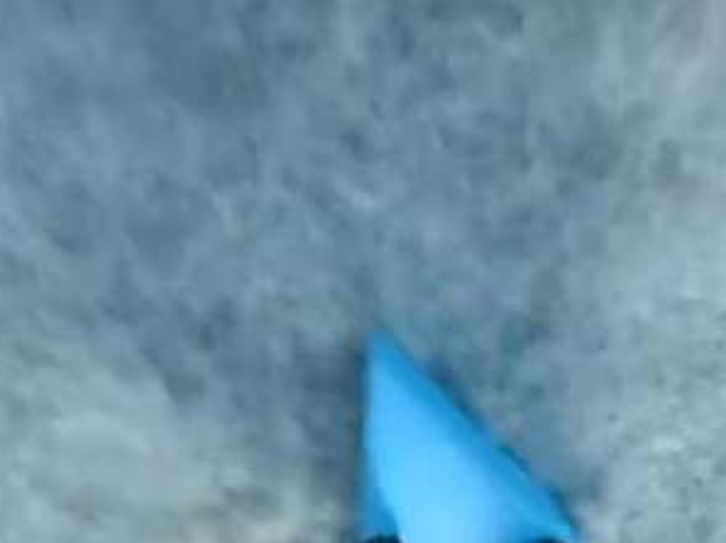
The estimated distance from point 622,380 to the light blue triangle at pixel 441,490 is 2 centimeters.
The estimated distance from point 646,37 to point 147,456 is 7 centimeters.
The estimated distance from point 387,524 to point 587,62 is 5 centimeters.
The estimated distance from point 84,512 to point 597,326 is 6 centimeters.
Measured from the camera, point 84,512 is 13 centimeters away.
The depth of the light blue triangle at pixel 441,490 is 11 centimeters.
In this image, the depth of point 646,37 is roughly 10 centimeters.
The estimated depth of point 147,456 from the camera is 13 centimeters.
